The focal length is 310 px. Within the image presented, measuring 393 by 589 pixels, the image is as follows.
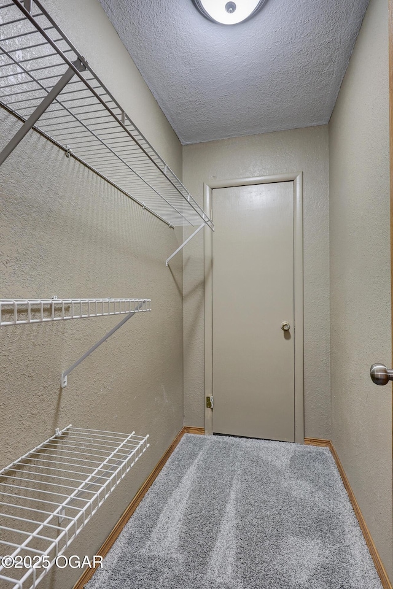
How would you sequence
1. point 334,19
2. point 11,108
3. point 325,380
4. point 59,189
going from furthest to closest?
point 325,380, point 334,19, point 59,189, point 11,108

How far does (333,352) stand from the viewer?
2.08 meters

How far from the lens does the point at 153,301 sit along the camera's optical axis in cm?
188

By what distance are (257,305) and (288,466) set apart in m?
1.07

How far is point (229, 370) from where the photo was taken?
2.35 meters

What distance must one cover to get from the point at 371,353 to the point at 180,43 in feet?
5.68

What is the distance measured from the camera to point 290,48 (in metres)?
1.56

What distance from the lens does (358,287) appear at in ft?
4.80

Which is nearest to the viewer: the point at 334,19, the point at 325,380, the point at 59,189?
the point at 59,189

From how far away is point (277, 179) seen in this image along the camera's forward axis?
226 centimetres

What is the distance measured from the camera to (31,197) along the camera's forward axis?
0.93 metres

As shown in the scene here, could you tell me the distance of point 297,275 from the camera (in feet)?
7.28

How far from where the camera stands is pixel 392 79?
2.56ft

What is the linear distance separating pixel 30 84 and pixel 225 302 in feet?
5.80

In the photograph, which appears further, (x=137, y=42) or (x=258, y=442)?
(x=258, y=442)

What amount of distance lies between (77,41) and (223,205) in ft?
4.65

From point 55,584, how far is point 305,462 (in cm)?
148

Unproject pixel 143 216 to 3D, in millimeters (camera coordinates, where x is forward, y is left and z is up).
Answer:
(1714, 294, 438)

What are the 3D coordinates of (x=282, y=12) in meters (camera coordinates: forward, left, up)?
(1.37, -0.38, 1.26)

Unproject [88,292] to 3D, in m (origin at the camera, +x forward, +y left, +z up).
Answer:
(1.21, 0.42, 0.01)

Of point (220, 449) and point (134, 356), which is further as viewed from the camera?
point (220, 449)

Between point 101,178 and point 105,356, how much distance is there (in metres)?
0.76

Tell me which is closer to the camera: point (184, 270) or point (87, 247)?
point (87, 247)
